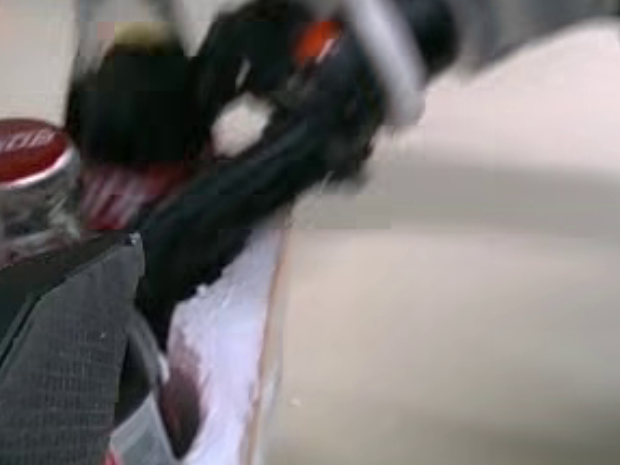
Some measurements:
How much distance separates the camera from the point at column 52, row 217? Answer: Maybe 0.184 meters.
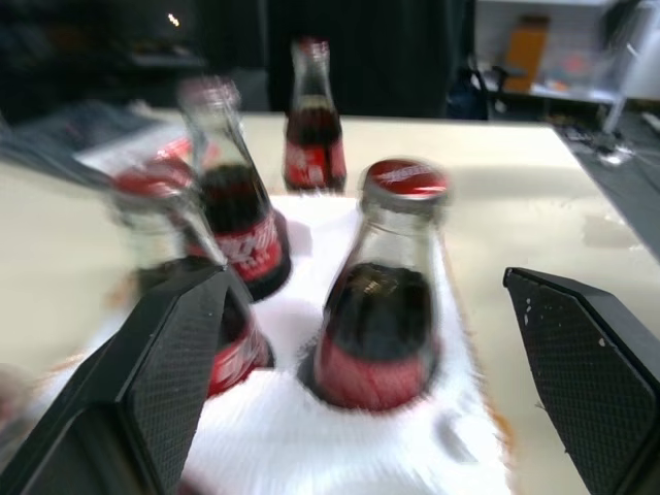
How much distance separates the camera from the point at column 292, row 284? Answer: Maybe 0.254 meters.
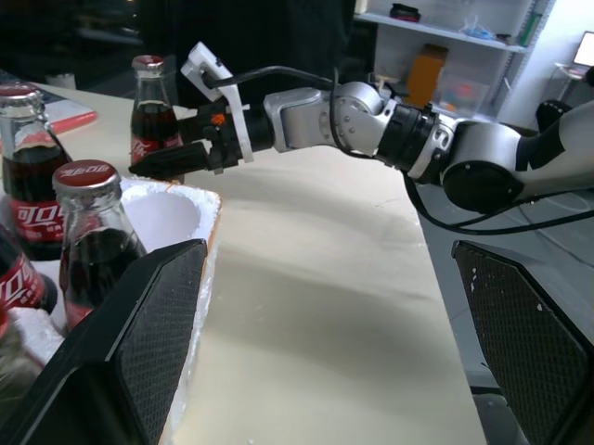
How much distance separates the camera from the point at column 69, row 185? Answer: Maybe 0.163 meters.
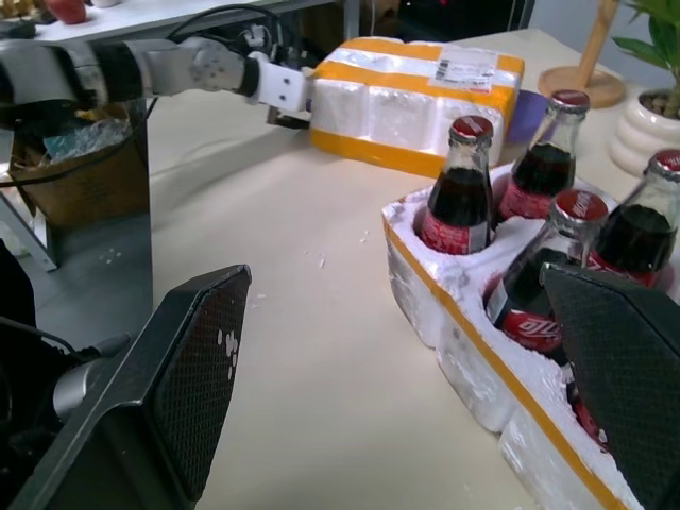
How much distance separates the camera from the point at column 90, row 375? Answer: Maybe 0.447 meters.
